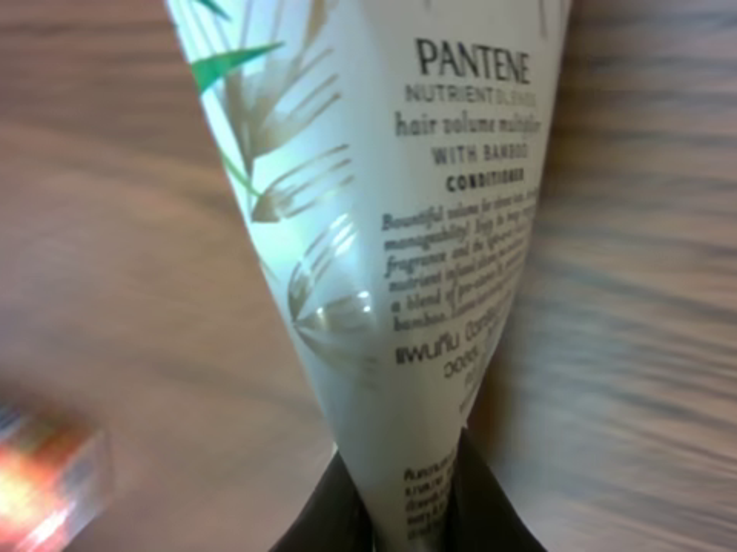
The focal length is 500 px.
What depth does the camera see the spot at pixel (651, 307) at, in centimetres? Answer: 11.1 cm.
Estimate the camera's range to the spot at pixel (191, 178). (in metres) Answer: 0.140 m.
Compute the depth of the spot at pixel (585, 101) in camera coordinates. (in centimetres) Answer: 9.7 cm.
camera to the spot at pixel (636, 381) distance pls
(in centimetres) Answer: 12.1 cm.
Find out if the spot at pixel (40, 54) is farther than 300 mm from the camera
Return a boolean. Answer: False
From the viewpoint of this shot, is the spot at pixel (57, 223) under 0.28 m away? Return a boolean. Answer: True
